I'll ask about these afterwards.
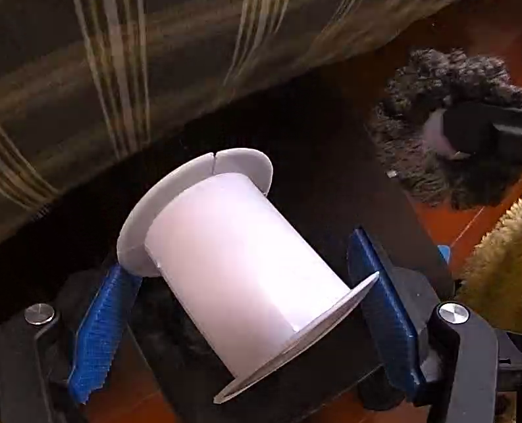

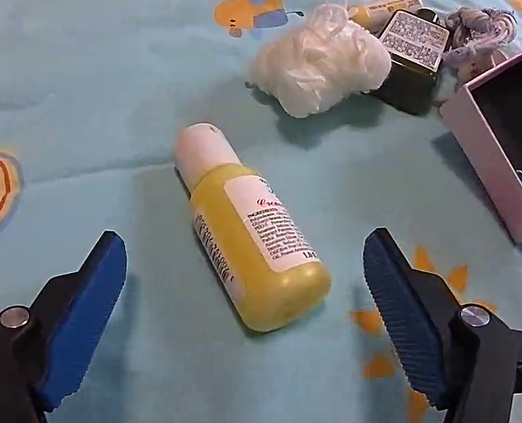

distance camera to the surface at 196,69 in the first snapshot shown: 0.100 m.
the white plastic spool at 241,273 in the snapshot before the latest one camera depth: 0.083 m.
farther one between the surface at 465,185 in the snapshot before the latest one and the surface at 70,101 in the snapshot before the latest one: The surface at 465,185 in the snapshot before the latest one.
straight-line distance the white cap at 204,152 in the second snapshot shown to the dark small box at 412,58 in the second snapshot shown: 0.118 m.
